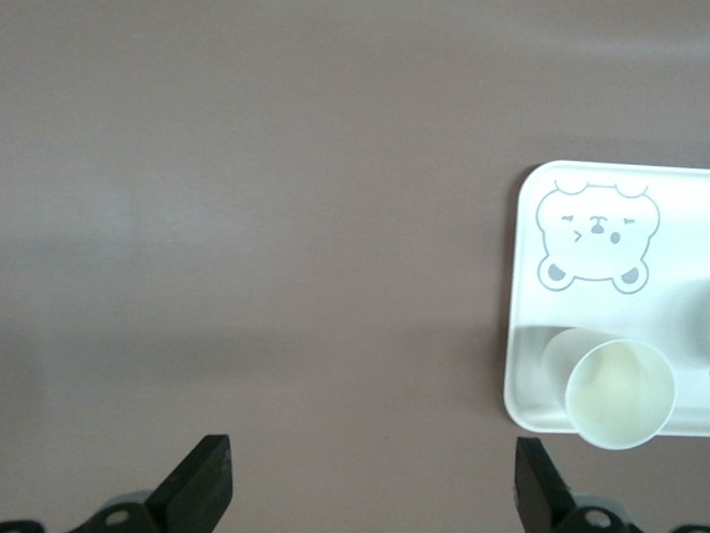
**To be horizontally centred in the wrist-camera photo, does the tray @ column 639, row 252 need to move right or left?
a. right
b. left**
b

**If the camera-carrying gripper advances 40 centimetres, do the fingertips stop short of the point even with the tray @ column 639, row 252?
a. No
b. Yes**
a

